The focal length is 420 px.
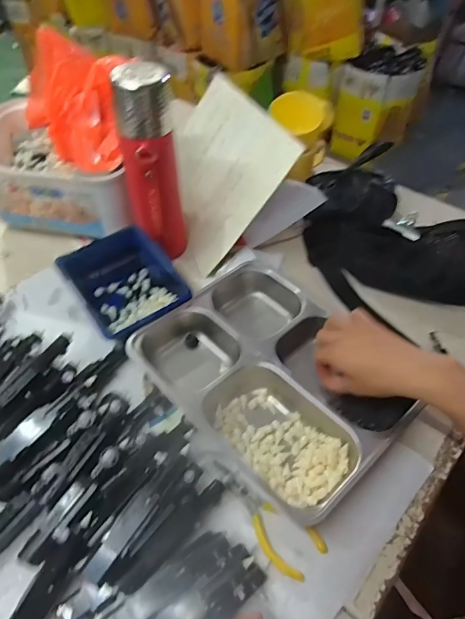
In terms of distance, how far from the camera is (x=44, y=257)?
2.053 feet

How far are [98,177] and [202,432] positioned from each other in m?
0.352

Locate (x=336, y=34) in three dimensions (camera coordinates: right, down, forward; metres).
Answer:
(0.397, -1.047, 1.686)

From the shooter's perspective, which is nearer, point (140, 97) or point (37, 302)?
point (140, 97)

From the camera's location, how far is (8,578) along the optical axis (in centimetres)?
36.5

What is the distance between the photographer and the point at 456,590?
97.4 centimetres

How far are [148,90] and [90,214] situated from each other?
0.189 m

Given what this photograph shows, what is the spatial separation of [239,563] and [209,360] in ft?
0.737

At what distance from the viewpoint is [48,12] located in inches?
83.25

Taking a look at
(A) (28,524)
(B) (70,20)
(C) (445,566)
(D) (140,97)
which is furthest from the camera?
(B) (70,20)

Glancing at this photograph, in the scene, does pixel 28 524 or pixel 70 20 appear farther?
pixel 70 20

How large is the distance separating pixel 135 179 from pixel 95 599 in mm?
445

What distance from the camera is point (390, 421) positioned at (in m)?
0.428

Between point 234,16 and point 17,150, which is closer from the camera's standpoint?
point 17,150

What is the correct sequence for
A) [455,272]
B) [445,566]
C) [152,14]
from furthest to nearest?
[152,14], [445,566], [455,272]

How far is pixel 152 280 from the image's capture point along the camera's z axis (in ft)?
1.853

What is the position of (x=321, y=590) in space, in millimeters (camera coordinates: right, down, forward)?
(77, 243, 346)

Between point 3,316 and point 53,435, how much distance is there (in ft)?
0.703

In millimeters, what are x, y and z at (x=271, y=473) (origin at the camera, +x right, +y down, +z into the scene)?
(38, 162, 401)

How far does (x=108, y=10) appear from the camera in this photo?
1.901m

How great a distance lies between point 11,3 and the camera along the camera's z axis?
88.11 inches

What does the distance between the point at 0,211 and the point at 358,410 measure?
22.35 inches

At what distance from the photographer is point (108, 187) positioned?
1.815 ft
